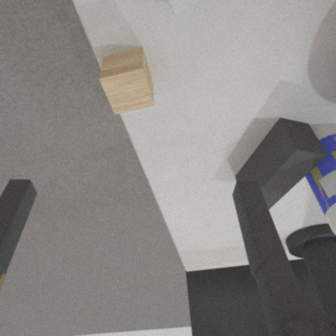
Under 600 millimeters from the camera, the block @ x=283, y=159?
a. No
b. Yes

b

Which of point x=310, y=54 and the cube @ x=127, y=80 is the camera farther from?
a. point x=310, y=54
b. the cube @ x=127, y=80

a

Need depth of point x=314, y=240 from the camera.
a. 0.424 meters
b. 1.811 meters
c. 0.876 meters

a

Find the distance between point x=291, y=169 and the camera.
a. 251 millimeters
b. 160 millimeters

a

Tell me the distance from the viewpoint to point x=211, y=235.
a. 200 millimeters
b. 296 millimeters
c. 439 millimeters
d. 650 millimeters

c

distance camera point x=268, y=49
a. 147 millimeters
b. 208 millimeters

b

